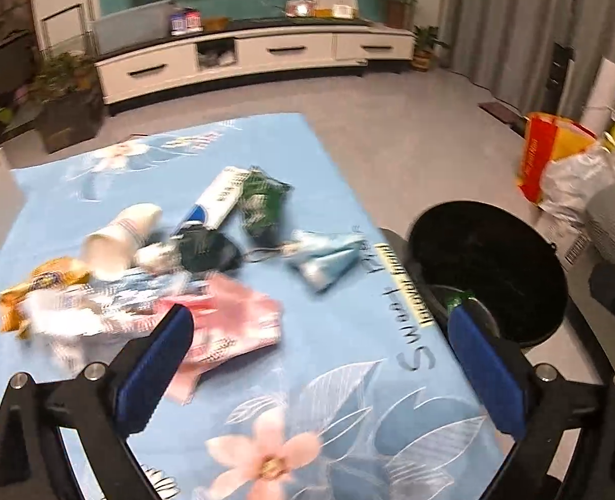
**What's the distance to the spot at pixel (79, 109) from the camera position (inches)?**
48.1in from the camera.

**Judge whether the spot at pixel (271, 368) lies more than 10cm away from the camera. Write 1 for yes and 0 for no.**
1

